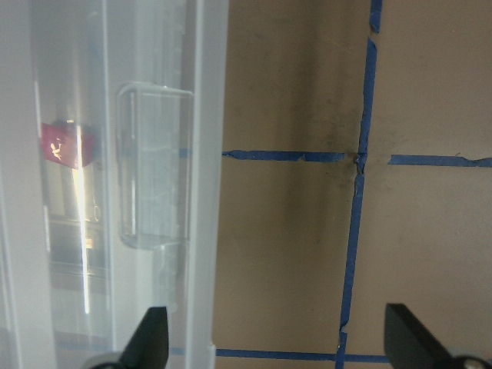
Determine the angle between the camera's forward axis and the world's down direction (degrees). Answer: 15
